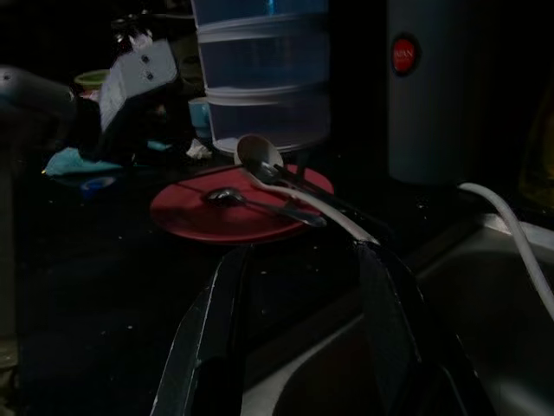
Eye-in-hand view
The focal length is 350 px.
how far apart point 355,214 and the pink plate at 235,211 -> 14.1 cm.
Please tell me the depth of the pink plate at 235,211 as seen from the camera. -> 42.1 cm.
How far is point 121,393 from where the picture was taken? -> 20.8 cm.
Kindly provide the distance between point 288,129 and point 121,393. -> 46.0 cm.
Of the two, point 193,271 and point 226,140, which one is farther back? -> Point 226,140.
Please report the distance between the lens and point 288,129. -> 58.8 cm.
